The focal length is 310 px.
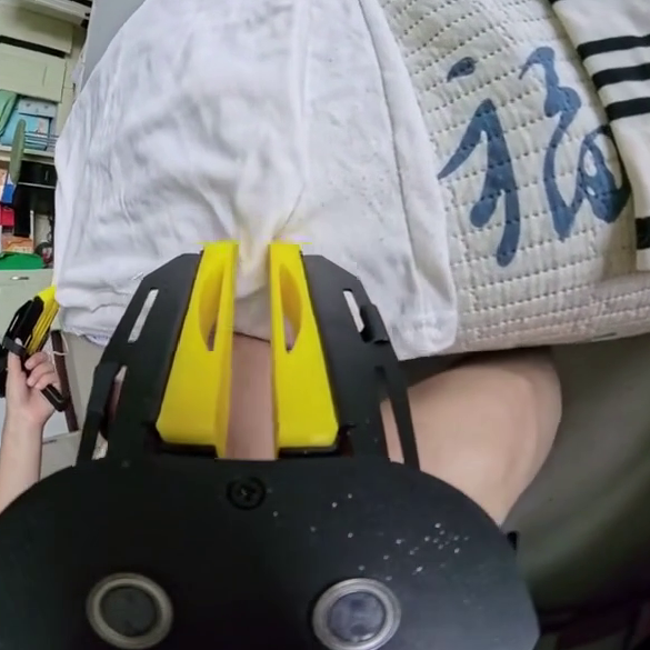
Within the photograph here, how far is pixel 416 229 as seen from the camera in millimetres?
155

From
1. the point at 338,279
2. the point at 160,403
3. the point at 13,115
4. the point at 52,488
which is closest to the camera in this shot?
the point at 52,488

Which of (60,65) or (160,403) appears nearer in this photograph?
(160,403)

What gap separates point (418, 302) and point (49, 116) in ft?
8.58

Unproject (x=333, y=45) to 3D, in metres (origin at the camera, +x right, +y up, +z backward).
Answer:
(0.015, 0.164, -0.140)

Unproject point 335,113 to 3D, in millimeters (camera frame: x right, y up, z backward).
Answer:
(11, 116, -151)

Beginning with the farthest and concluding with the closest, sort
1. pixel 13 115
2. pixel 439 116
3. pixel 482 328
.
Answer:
1. pixel 13 115
2. pixel 482 328
3. pixel 439 116

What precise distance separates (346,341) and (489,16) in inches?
7.05

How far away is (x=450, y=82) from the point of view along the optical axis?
0.13 metres

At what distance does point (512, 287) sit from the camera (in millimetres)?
146

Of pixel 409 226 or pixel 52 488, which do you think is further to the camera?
pixel 409 226

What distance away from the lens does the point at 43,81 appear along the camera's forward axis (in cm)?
108.9

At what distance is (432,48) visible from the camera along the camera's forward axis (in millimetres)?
124

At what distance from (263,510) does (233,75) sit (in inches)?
8.32

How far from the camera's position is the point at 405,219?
0.15 metres

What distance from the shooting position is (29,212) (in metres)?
1.47

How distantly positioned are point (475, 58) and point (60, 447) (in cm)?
296.2

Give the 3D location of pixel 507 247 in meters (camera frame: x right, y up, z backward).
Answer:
(0.089, 0.032, -0.138)

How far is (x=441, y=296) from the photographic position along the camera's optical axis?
0.536 ft

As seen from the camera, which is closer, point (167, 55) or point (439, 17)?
point (439, 17)

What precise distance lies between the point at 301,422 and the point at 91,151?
37.6cm

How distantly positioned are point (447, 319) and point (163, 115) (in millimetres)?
236

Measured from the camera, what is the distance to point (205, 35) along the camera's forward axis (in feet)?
0.48
